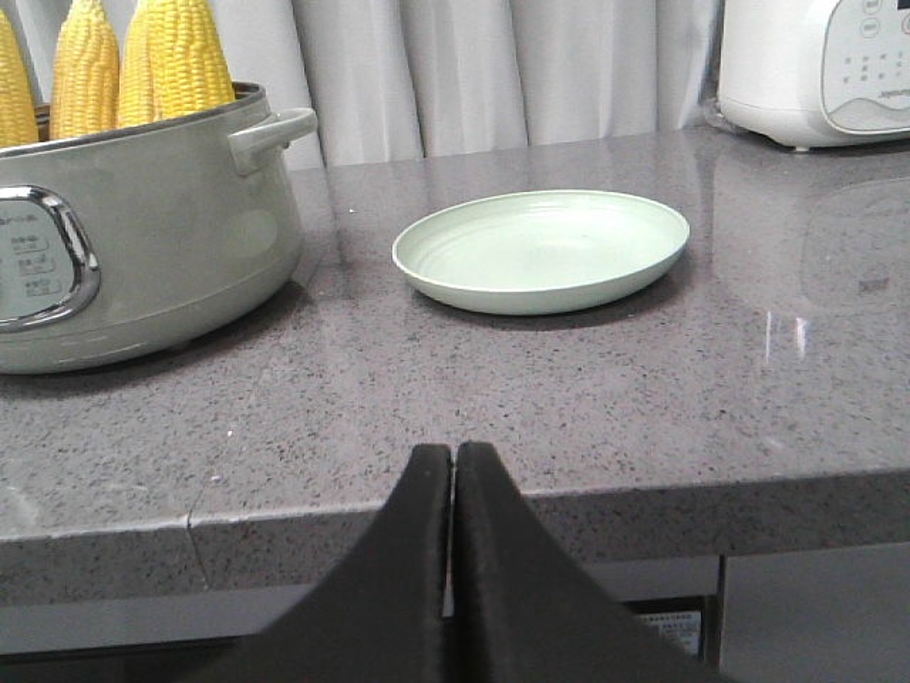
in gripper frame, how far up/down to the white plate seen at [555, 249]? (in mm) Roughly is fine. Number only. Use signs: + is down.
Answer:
64
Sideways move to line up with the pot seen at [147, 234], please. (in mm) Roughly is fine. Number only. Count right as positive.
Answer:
-162
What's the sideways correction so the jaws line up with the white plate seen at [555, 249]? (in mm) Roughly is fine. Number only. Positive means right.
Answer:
77
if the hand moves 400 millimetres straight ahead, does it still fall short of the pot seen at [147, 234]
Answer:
no
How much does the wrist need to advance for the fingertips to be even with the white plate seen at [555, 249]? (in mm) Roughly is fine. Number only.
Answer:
392
